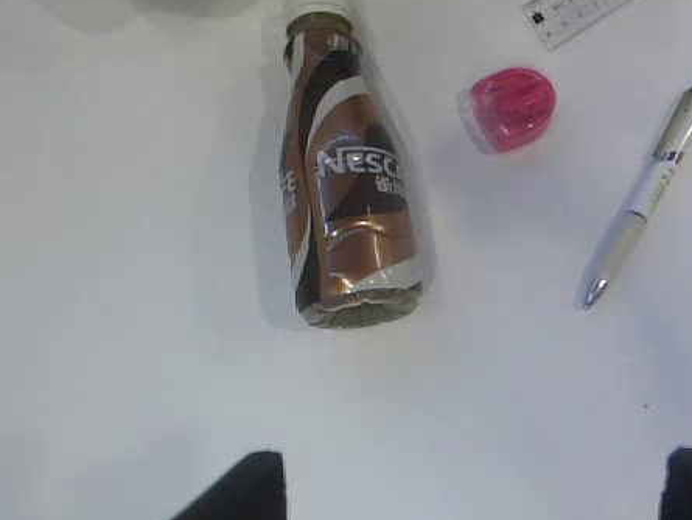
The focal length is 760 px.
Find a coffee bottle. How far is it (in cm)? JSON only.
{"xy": [352, 234], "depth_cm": 32.9}
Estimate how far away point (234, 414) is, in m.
0.369
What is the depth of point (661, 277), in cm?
38.8
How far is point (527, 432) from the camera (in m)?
0.371
